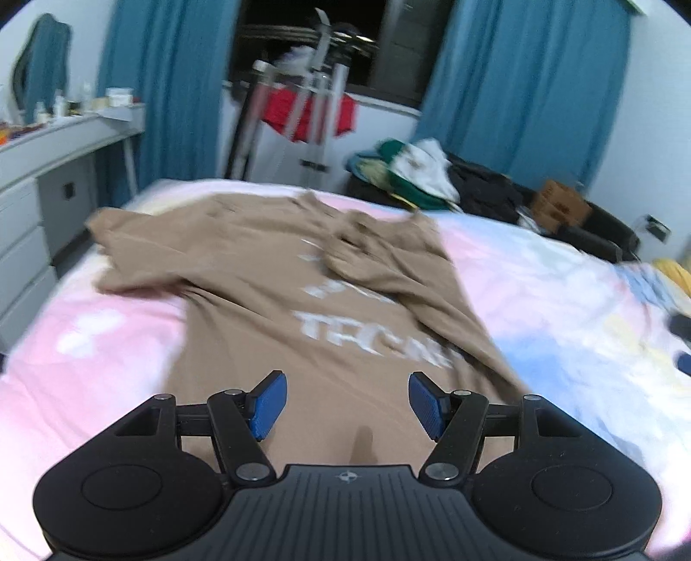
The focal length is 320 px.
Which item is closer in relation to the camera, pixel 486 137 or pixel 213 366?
pixel 213 366

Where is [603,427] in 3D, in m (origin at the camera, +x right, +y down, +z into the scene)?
(0.314, 0.158, 0.282)

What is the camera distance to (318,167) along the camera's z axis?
113.0 centimetres

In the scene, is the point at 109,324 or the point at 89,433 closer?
the point at 89,433

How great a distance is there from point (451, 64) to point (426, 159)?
2.068 feet

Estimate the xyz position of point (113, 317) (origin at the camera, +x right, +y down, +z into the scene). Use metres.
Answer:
(-0.234, 0.018, 0.259)

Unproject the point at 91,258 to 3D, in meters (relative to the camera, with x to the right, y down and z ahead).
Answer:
(-0.349, -0.056, 0.331)

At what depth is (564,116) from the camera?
57.39 inches

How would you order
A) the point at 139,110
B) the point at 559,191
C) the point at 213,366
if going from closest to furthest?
the point at 213,366, the point at 139,110, the point at 559,191

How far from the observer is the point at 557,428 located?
0.07 meters

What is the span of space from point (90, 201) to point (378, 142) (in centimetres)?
176.2

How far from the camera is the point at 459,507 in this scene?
4.9cm

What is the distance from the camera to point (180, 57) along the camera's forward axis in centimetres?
118.4

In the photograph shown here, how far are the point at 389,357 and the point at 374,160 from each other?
1348 mm

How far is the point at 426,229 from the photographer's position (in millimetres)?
539

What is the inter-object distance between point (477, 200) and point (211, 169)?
1.38 metres

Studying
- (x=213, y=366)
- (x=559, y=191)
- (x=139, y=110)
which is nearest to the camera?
(x=213, y=366)

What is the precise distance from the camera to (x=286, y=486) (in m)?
0.06

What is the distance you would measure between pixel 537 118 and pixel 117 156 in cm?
250.7

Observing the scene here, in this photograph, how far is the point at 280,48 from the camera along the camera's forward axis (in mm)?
1765

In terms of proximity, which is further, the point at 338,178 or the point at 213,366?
the point at 338,178

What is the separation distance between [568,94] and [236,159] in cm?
198.8

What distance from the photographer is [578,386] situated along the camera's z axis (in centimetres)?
34.1
